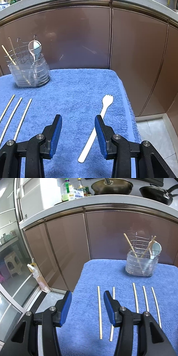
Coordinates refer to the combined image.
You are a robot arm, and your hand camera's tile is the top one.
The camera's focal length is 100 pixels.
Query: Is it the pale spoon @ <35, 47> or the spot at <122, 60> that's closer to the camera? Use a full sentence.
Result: Comparing the pale spoon @ <35, 47> with the spot at <122, 60>, the nearer to the camera is the pale spoon @ <35, 47>.
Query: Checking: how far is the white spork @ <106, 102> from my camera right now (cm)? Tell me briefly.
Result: The white spork @ <106, 102> is at a depth of 26.6 centimetres.
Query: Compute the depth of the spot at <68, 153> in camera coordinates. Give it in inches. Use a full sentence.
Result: The range from the camera to the spot at <68, 153> is 6.4 inches.
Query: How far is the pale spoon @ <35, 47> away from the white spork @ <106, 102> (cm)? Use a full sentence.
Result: The real-world distance between the pale spoon @ <35, 47> and the white spork @ <106, 102> is approximately 25.4 centimetres.
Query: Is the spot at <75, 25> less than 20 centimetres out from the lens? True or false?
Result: False.
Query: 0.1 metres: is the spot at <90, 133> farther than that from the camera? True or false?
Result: True.
